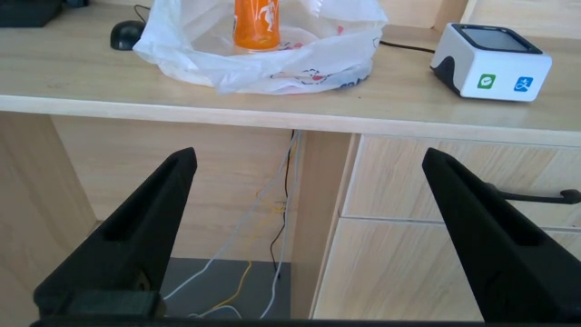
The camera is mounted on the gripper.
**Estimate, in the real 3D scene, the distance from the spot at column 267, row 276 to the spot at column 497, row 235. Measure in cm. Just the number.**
114.6

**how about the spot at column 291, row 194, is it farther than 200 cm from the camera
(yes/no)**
no

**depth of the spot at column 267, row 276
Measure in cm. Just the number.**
115.2

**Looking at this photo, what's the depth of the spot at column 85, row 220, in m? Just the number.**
1.033

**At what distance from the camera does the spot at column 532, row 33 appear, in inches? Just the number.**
25.0

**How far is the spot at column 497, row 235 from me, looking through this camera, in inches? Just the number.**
3.3

